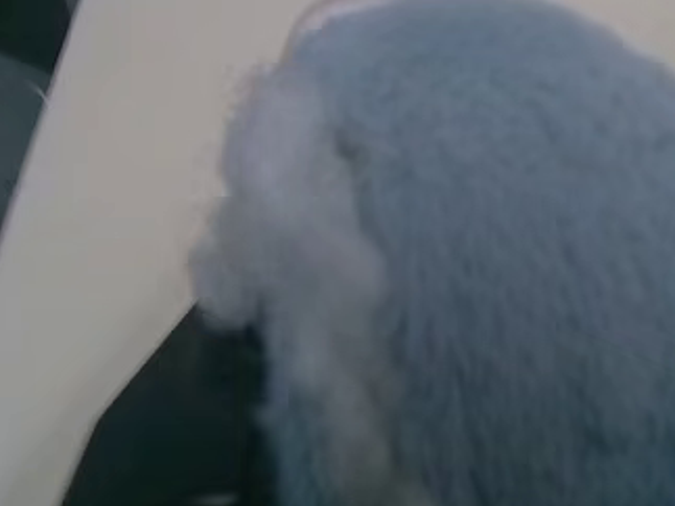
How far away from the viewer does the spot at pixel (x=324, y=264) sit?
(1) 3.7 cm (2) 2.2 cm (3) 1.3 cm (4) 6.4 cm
(4) 6.4 cm

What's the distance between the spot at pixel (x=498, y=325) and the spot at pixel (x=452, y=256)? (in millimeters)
6 mm

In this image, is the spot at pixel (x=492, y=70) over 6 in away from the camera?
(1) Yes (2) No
(2) No

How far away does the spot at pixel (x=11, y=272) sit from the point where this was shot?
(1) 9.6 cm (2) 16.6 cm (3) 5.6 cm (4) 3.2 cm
(2) 16.6 cm

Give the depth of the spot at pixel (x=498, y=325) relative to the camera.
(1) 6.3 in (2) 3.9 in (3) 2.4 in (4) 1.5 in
(3) 2.4 in

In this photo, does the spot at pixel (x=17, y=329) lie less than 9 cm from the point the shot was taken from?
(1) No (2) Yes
(1) No

